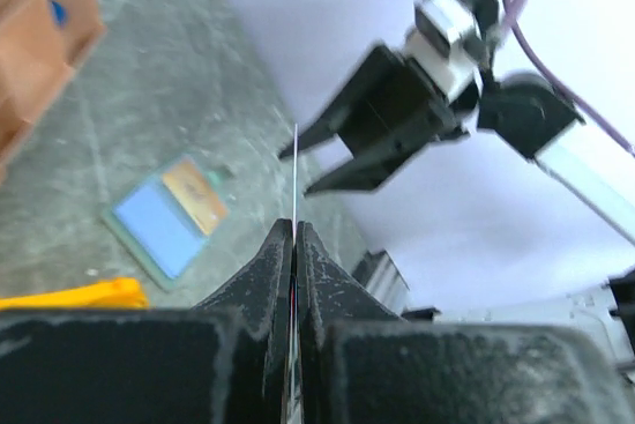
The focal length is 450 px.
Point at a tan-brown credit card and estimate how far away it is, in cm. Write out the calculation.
Position in the image: (194, 193)
Endpoints: (173, 167), (219, 224)
Apparent size = sqrt((219 - 173)**2 + (224 - 167)**2) = 73 px
Physical size ~ 8.6 cm
Depth = focal length * physical size / apparent size = 450 * 8.6 / 73 = 53.0 cm
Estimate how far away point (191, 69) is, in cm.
64.1
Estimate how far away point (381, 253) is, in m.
0.87
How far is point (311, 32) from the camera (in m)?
0.80
